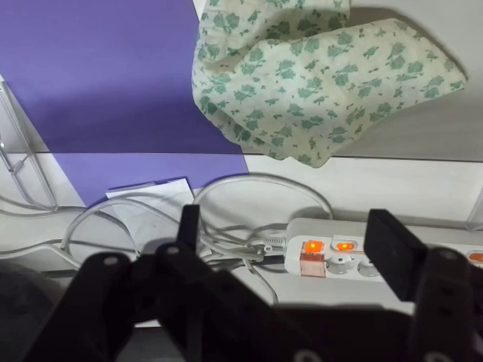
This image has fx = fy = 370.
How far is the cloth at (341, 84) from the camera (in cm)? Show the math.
Physical span ≈ 28.2 cm
Opposite edges: (191, 84), (467, 84)
Apparent span = 467 - 191 = 276 px
Distance = focal length × physical span / apparent span = 370 × 28.2 / 276 = 37.8 cm
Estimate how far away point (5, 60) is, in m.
0.441
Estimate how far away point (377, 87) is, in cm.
37.3
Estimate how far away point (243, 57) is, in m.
0.371
